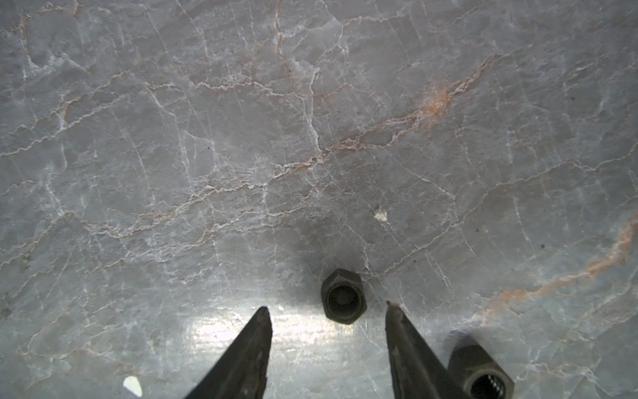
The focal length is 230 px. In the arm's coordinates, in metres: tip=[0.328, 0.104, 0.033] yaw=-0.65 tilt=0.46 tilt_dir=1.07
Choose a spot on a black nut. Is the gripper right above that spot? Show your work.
Black nut: pixel (343, 297)
Going straight down, the gripper lands at: (326, 304)
Offset right in the image ≈ 0.008 m
Offset up in the image ≈ 0.001 m
Image right, in the arm's axes = (cos(yaw), sin(yaw)) = (cos(-0.65), sin(-0.65)) = (0.796, -0.605)
Image up, in the arm's axes = (-sin(yaw), cos(yaw)) = (0.605, 0.796)
Move = offset right × image right + offset up × image up = 0.008 × (0.796, -0.605) + 0.001 × (0.605, 0.796) = (0.007, -0.004) m
New position = tip + move = (0.328, 0.104) + (0.007, -0.004) = (0.335, 0.100) m
Length of the move = √(0.007² + (-0.004)²) = 0.008 m
Lined up (within 0.02 m)? 0.008 < 0.02, so yes
